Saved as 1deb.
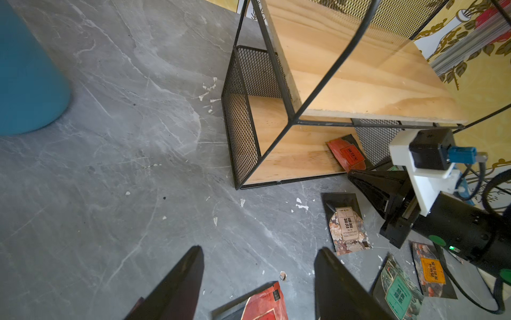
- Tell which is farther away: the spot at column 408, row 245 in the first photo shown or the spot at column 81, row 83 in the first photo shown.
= spot at column 408, row 245 in the first photo shown
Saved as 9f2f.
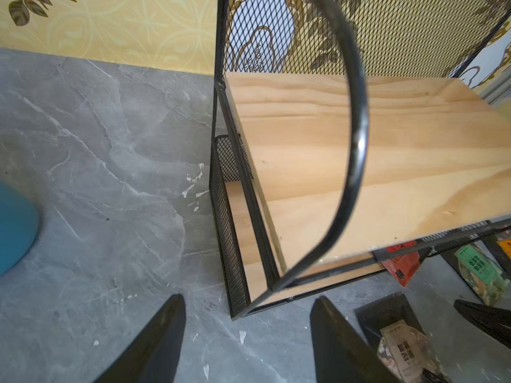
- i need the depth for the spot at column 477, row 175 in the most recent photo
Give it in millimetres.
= 173
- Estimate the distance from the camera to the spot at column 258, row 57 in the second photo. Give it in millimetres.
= 409
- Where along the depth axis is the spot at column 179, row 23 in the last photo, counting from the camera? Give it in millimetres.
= 374
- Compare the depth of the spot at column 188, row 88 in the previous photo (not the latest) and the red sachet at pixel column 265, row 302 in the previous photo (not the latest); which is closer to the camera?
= red sachet at pixel column 265, row 302 in the previous photo (not the latest)
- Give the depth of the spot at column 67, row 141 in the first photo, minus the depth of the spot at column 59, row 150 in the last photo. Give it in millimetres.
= -70
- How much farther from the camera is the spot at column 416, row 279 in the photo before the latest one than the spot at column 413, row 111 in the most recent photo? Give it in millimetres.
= 114
